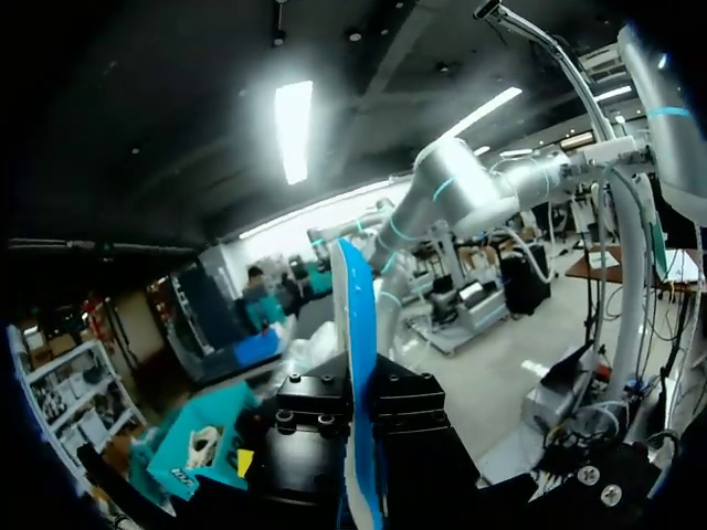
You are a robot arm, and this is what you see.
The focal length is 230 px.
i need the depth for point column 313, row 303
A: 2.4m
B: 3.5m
A

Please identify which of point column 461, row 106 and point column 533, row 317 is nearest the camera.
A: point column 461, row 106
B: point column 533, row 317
B

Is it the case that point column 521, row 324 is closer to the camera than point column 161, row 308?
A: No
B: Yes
B

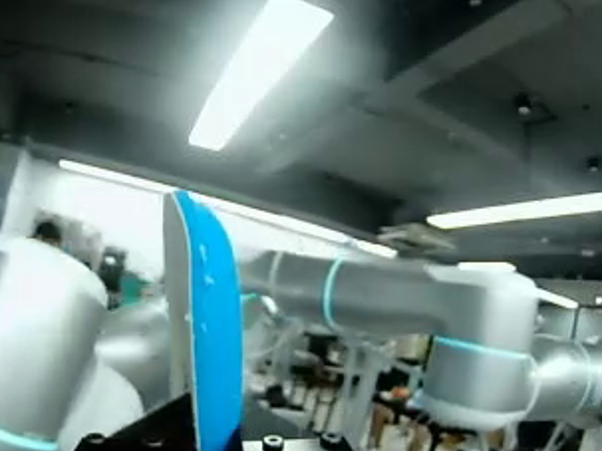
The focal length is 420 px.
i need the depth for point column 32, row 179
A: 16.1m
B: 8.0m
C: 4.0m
C

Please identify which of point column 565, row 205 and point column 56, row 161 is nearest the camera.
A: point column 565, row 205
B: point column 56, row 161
A

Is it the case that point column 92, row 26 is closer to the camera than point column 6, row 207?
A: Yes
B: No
A

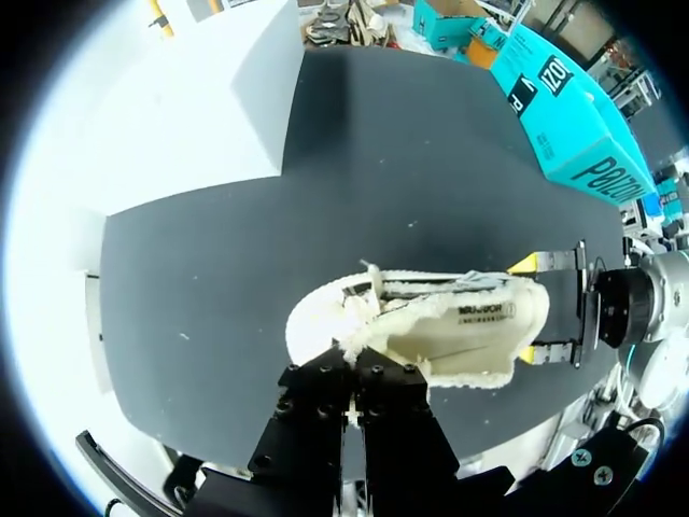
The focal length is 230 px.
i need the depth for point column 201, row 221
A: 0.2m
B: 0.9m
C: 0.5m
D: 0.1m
A

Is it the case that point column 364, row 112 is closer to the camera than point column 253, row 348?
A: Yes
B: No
B

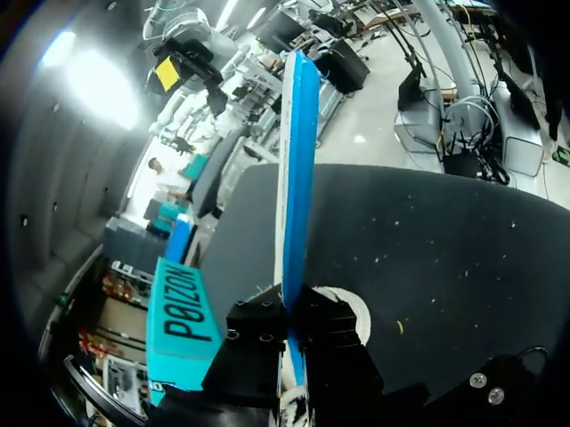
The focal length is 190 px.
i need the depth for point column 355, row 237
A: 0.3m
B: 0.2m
B

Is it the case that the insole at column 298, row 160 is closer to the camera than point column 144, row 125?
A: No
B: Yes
B

